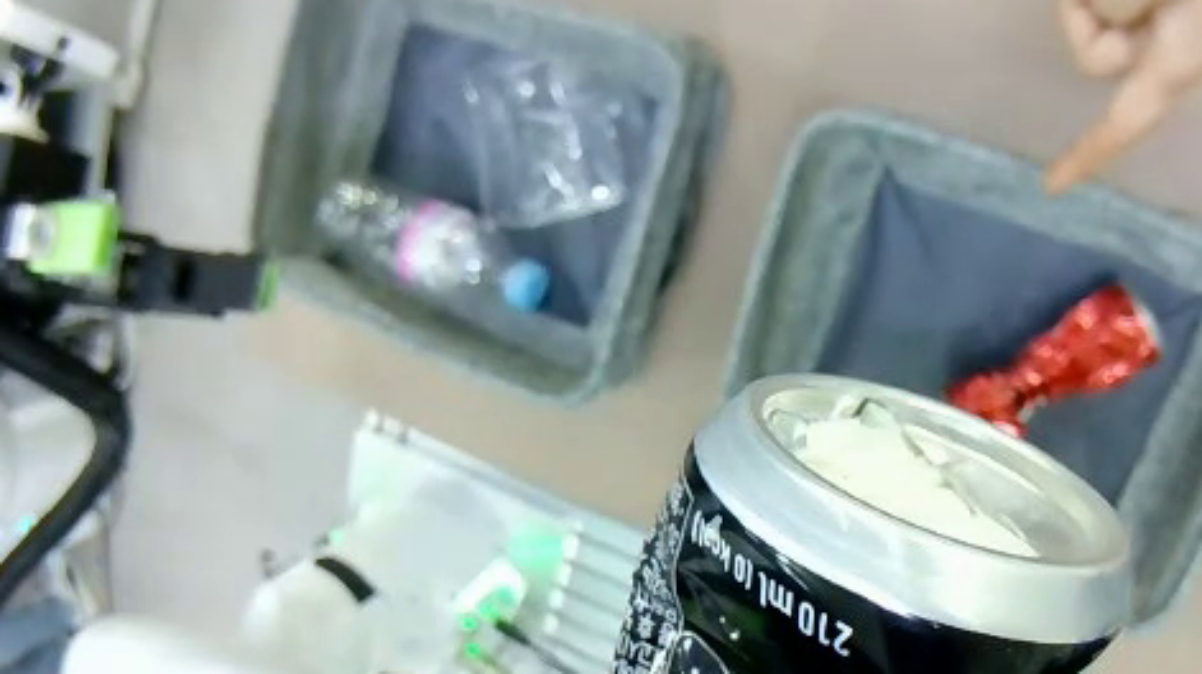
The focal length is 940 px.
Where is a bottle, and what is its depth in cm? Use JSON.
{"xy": [432, 248], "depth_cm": 57.9}
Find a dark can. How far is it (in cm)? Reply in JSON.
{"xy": [853, 614], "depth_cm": 8.7}
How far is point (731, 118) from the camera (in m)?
0.554
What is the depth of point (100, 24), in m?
1.791
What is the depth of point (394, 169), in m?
0.626
